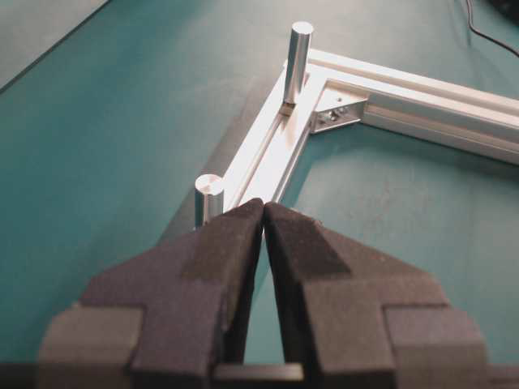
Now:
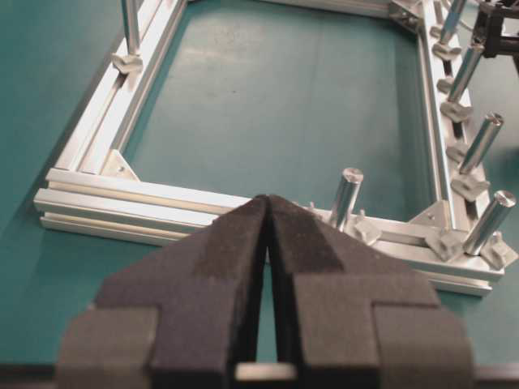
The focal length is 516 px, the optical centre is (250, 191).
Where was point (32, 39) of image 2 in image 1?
[64, 180]
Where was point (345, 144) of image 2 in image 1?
out of view
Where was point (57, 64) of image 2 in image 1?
[89, 237]
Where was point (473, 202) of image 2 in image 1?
out of view
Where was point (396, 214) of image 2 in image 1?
out of view
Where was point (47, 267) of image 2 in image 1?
out of view
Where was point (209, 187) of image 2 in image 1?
out of view
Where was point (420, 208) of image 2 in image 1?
out of view
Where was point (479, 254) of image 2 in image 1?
out of view
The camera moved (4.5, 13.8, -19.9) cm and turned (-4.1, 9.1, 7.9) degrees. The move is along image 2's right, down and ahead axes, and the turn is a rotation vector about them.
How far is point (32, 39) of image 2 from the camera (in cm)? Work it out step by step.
In image 1: (64, 180)
Lens distortion: small
With the camera's turn undone = (64, 180) rotated by (4.1, -9.1, -7.9) degrees = (-38, 174)
Shift in y = 174 - 39 = 135 px
Pixels from centre = 174 - 191 = -17 px
Depth = (focal length × move down - pixels from centre × move ahead) / shift = (516 × 13.8 - (-17) × (-19.9)) / 135 = (7120.8 - 338.3) / 135 = 6782.5 / 135 = 50.2 cm
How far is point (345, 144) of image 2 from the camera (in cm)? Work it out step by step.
In image 1: out of view, so can't triangulate
Estimated depth ≈ 43.0 cm
